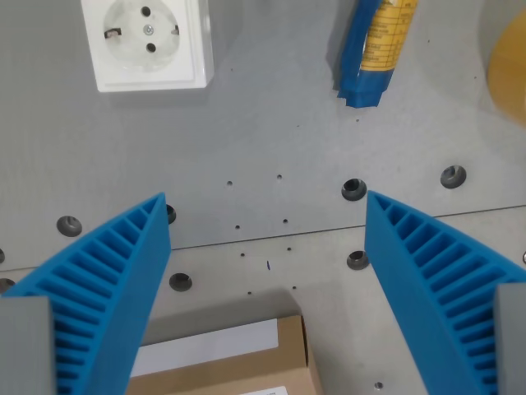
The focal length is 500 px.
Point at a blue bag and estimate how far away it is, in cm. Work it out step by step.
Position in the image: (371, 50)
Edge pixels: (344, 40), (397, 58)
Span in the image = sqrt((397 - 344)^2 + (58 - 40)^2) = 56 px
True span: about 3.3 cm
Distance from the camera = focal length * true span / span in the image = 500 * 3.3 / 56 = 29.5 cm
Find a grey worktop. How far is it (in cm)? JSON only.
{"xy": [271, 140], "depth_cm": 34.4}
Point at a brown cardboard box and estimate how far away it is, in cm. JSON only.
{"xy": [247, 362], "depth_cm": 36.5}
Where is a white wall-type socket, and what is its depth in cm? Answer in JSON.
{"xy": [146, 44], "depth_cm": 28.4}
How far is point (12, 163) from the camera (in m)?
0.347
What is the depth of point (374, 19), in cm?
27.7
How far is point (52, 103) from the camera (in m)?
0.329
